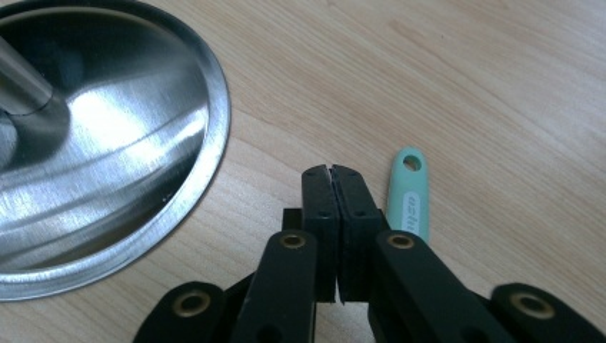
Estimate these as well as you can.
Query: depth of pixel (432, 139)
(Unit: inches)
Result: 5.8 inches
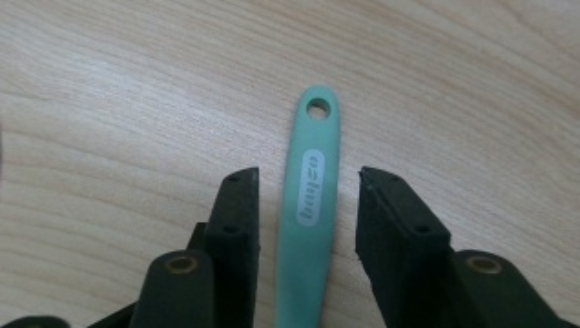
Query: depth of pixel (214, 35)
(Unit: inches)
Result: 5.6 inches
